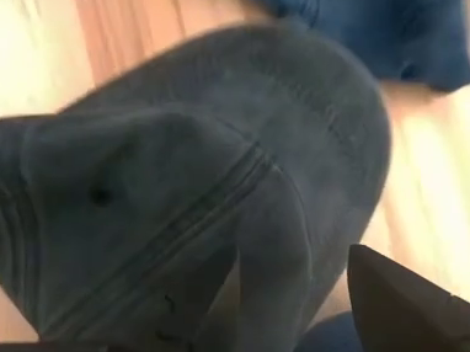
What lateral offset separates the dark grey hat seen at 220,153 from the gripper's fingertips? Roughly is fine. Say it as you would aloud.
Left: two centimetres.
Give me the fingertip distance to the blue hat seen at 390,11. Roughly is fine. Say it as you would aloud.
Nineteen centimetres.
